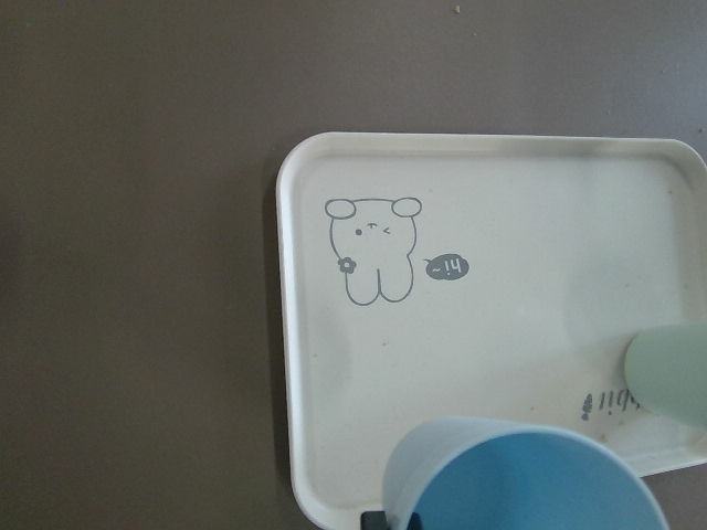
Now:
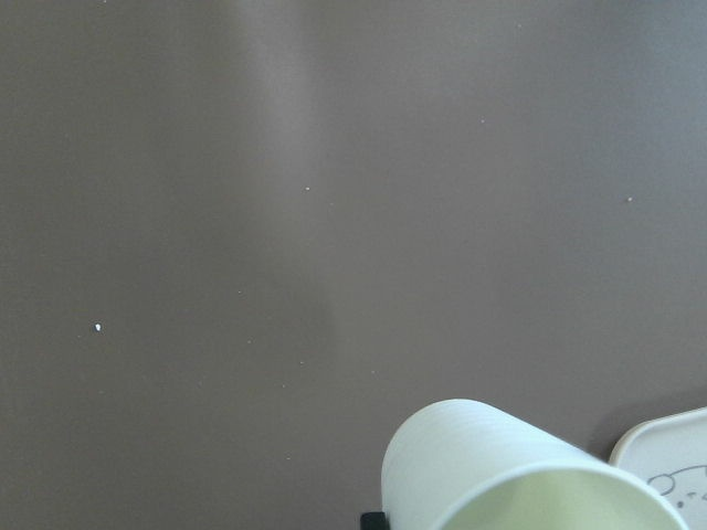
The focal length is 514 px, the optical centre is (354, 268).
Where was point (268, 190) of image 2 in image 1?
out of view
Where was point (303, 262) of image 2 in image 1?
out of view
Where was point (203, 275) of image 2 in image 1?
out of view
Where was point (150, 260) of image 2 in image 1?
out of view
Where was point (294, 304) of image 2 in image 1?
out of view
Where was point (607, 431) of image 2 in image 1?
[290, 145]
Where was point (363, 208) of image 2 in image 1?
out of view
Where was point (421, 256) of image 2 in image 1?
out of view
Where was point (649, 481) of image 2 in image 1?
[327, 203]
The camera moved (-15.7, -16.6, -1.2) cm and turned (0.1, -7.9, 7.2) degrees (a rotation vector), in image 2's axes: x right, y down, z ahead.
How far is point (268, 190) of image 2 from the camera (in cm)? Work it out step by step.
Same point in image 1: out of view, so can't triangulate
Estimated depth ≈ 30.0 cm
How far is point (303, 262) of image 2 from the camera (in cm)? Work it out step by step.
Same point in image 1: out of view, so can't triangulate
Estimated depth ≈ 29.9 cm
